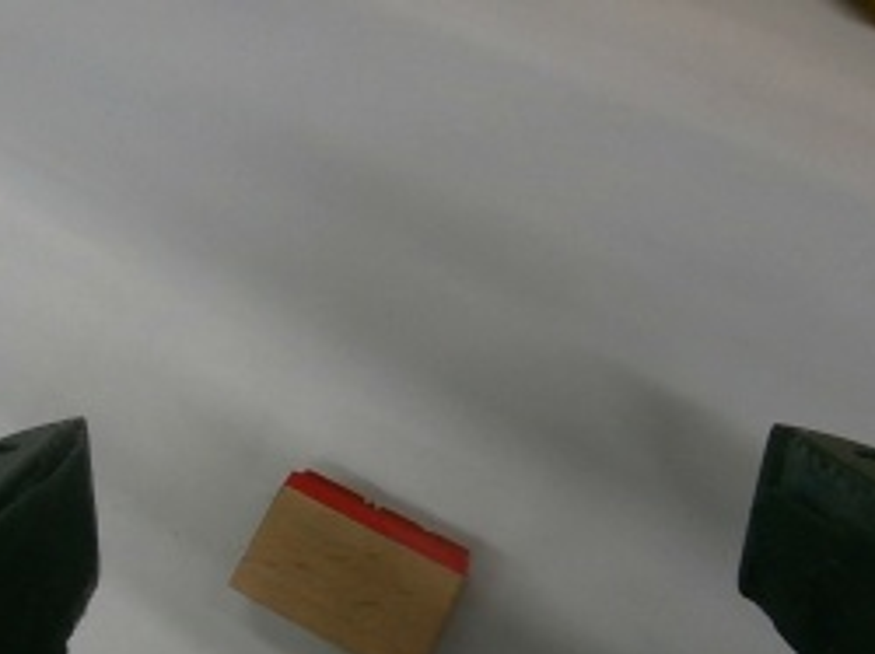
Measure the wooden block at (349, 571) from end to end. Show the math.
Physical size ~ 3.6 cm
Edge pixels: (260, 527), (448, 621)
Apparent size = sqrt((448 - 260)**2 + (621 - 527)**2) = 210 px
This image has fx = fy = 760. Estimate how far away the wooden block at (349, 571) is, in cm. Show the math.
Distance = focal length * physical size / apparent size = 760 * 3.6 / 210 = 13.0 cm
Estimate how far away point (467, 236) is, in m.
0.164
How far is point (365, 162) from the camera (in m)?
0.173
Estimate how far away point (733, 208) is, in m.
0.159
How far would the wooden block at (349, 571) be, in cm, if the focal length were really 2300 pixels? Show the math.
Distance = focal length * physical size / apparent size = 2300 * 3.6 / 210 = 39.4 cm
